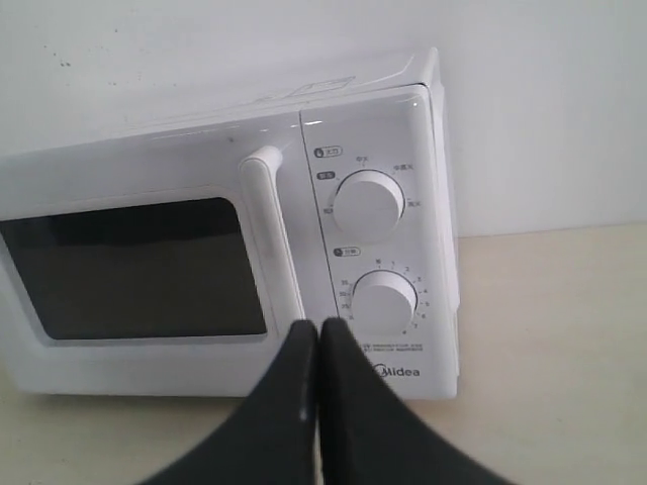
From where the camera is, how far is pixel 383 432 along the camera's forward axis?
0.071m

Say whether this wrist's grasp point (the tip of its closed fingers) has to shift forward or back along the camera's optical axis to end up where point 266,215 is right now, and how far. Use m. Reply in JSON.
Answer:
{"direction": "forward", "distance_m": 0.194}

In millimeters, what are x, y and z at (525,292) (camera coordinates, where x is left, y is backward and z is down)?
(-215, -531, 76)

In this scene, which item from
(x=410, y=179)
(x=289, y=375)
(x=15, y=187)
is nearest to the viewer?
(x=289, y=375)

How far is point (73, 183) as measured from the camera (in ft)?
1.246

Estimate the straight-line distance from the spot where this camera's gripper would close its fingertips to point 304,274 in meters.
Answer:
0.243

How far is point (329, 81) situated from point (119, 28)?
354mm

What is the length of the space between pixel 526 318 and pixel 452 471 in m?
0.470

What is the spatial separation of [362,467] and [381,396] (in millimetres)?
21

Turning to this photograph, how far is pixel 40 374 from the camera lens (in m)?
0.483

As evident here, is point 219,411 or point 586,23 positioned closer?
point 219,411

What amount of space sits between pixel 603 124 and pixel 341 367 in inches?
23.40

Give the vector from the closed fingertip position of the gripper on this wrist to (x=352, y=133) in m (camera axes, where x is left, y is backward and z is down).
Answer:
(-0.020, -0.191, -0.087)

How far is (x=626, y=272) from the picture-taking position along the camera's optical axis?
0.528 metres

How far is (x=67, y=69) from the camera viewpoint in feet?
2.191

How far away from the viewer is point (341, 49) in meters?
0.591

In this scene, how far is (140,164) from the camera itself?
35.8 cm

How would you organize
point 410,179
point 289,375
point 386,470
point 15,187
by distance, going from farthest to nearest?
point 15,187 → point 410,179 → point 289,375 → point 386,470

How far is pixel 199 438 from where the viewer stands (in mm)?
424

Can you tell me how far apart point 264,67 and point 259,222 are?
356mm

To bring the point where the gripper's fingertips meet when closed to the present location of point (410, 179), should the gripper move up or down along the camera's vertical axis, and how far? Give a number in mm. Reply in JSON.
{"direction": "up", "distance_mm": 58}

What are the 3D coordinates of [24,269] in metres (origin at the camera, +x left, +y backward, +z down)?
(0.261, -0.442, 0.042)

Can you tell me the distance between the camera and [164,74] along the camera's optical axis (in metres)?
0.645

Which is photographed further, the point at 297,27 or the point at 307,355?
the point at 297,27

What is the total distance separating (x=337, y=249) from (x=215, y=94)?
36.3 centimetres

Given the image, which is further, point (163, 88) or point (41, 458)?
point (163, 88)

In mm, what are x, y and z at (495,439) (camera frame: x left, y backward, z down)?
(-126, -363, 158)
